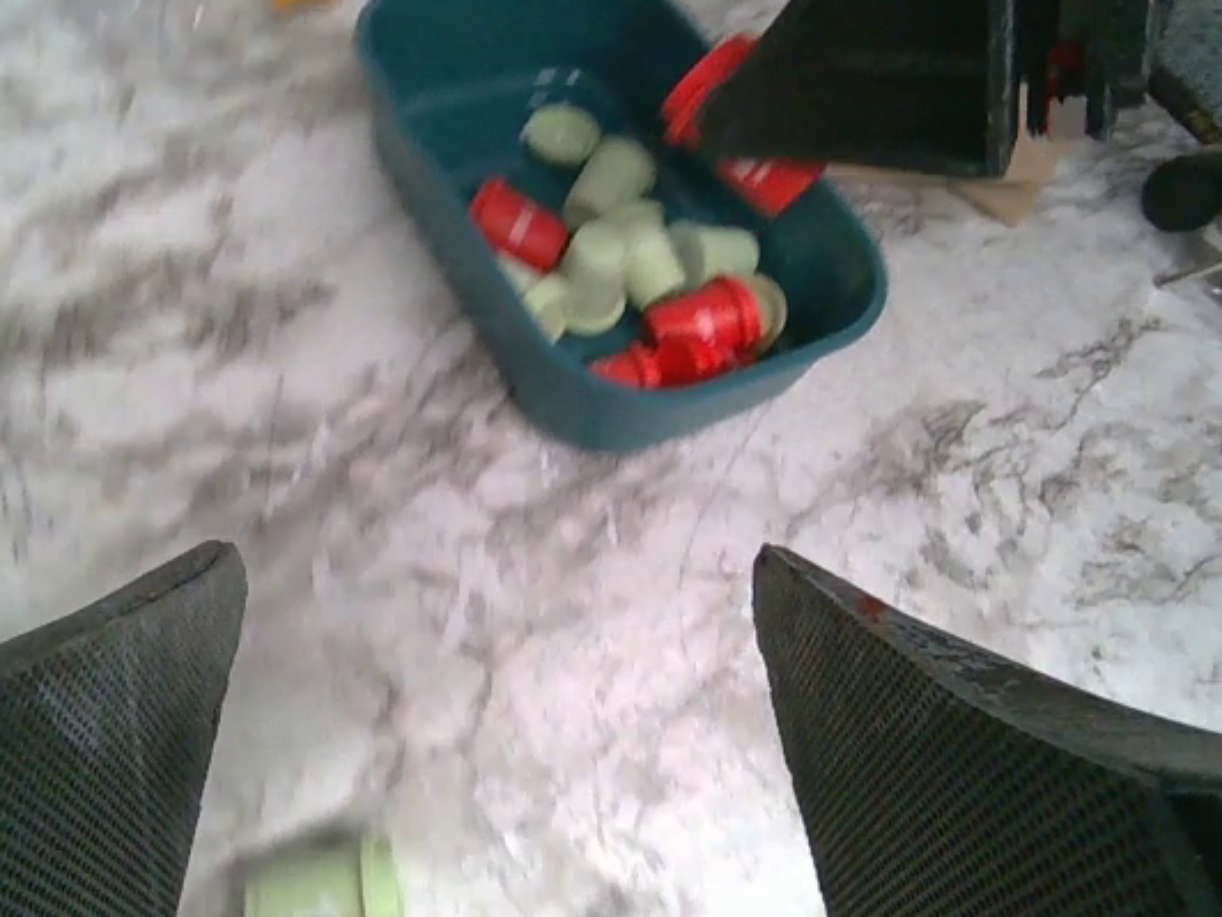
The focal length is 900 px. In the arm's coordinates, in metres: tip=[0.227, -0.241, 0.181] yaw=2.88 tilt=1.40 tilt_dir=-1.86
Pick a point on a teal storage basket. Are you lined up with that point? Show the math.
Teal storage basket: at (460, 42)
Where the gripper would land if it went straight down: (387, 765)
Offset right in the picture ≈ 0.011 m
Offset up in the picture ≈ 0.336 m
Picture right, in the arm's axes = (cos(yaw), sin(yaw)) = (cos(2.88), sin(2.88)) = (-0.966, 0.259)
Picture up, in the arm's axes = (-sin(yaw), cos(yaw)) = (-0.259, -0.966)
Move = offset right × picture right + offset up × picture up = 0.011 × (-0.966, 0.259) + 0.336 × (-0.259, -0.966) = (-0.098, -0.322) m
New position = tip + move = (0.227, -0.241) + (-0.098, -0.322) = (0.129, -0.563) m
Length of the move = √((-0.098)² + (-0.322)²) = 0.337 m
Lined up (within 0.02 m)? 0.337 ≥ 0.02, so no
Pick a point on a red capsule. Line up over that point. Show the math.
Red capsule: at (694, 90)
Where the gripper would land if it went straight down: (387, 765)
Offset right in the picture ≈ 0.064 m
Offset up in the picture ≈ 0.153 m
Picture right, in the arm's axes = (cos(yaw), sin(yaw)) = (cos(2.88), sin(2.88)) = (-0.966, 0.259)
Picture up, in the arm's axes = (-sin(yaw), cos(yaw)) = (-0.259, -0.966)
Move = offset right × picture right + offset up × picture up = 0.064 × (-0.966, 0.259) + 0.153 × (-0.259, -0.966) = (-0.101, -0.131) m
New position = tip + move = (0.227, -0.241) + (-0.101, -0.131) = (0.126, -0.372) m
Length of the move = √((-0.101)² + (-0.131)²) = 0.165 m
Lined up before moving (within 0.02 m)? 0.165 ≥ 0.02, so no
